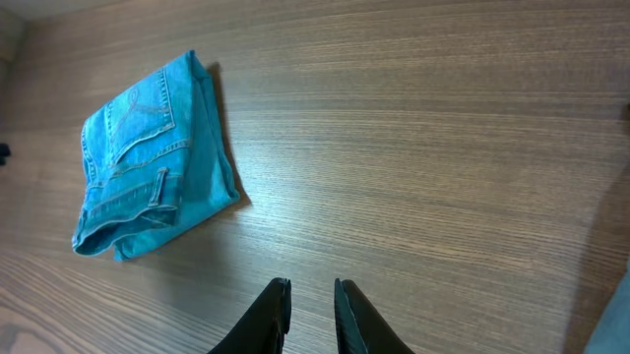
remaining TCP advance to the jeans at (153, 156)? About 30.8 cm along the axis.
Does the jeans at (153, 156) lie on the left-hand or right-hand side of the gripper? left
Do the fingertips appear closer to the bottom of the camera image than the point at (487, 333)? No.
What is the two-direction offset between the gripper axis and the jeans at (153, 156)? You'd move 20.6 cm left and 7.6 cm down.
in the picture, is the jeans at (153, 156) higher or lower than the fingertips The jeans at (153, 156) is higher in the picture.
